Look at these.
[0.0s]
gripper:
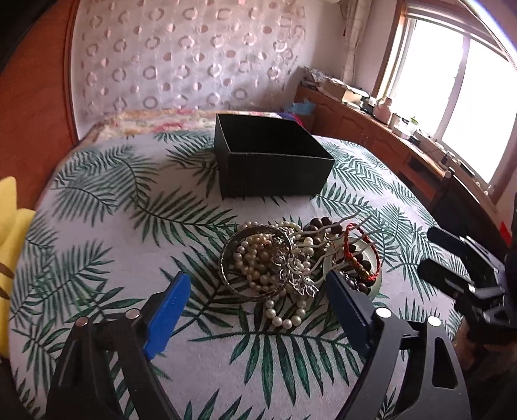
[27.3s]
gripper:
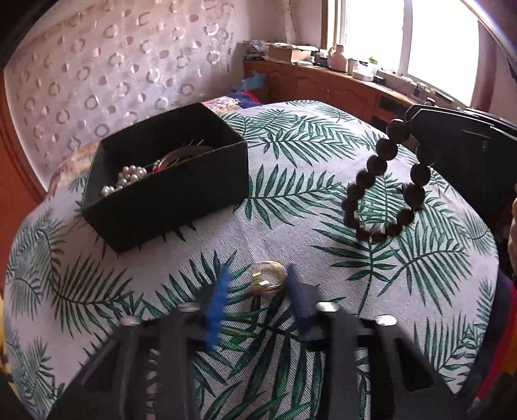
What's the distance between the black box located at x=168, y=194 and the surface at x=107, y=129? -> Approximately 202cm.
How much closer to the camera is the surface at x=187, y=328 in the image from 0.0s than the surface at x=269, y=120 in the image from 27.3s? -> 17cm.
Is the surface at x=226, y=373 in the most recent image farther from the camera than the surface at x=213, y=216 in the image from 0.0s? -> No.
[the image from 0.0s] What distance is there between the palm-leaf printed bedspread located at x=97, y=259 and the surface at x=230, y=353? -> Approximately 14cm.
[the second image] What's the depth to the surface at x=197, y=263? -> Approximately 13cm.
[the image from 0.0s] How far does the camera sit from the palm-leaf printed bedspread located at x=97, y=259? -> Approximately 13cm.
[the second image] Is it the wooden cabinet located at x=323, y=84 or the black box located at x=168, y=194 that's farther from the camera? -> The wooden cabinet.
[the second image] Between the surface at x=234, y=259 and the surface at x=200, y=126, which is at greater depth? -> The surface at x=200, y=126.
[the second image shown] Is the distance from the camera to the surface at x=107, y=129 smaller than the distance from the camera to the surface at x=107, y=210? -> No.
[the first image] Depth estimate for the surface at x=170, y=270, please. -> Approximately 15cm.
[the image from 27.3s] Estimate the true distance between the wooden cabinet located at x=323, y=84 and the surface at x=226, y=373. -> Approximately 156cm.
